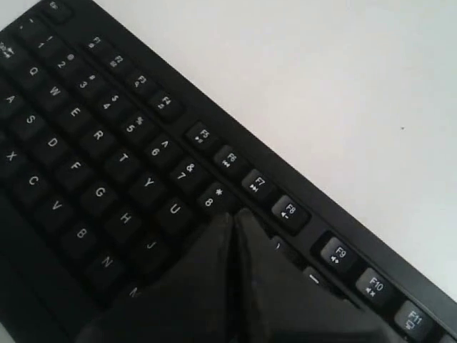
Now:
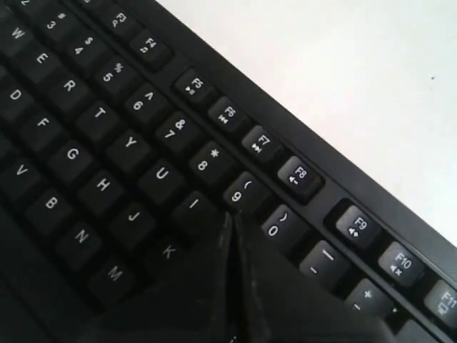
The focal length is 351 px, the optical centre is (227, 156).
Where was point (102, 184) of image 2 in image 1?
[124, 217]
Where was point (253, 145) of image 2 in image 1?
[251, 185]
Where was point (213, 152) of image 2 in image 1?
[218, 191]
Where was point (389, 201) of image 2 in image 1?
[364, 233]
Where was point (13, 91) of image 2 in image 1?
[50, 139]
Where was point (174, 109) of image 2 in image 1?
[185, 155]
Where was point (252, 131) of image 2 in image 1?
[250, 174]
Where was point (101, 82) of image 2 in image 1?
[125, 132]
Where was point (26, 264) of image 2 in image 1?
[59, 287]
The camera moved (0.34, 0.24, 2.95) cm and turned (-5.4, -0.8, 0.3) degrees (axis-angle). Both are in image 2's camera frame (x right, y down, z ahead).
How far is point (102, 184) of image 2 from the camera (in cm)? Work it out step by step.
Same point in image 1: (124, 217)
Lens distortion: small
With the camera's turn undone = (124, 217) rotated by (5.4, 0.8, -0.3) degrees = (131, 184)
Parallax in x = 131 - 102 = 29 px
Pixels from centre = 131 - 227 = -96 px
Depth = (focal length × move right - pixels from centre × move ahead) / parallax = (351 × 0.34 - (-96) × 2.95) / 29 = (119.34 - (-283.2)) / 29 = 402.54 / 29 = 13.9 cm
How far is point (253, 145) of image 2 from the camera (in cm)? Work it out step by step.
Same point in image 1: (251, 185)
Lens distortion: small
With the camera's turn undone = (251, 185) rotated by (5.4, 0.8, -0.3) degrees = (256, 152)
Parallax in y = 152 - 145 = 7 px, too small to triangulate
Estimated depth ≈ 14.3 cm
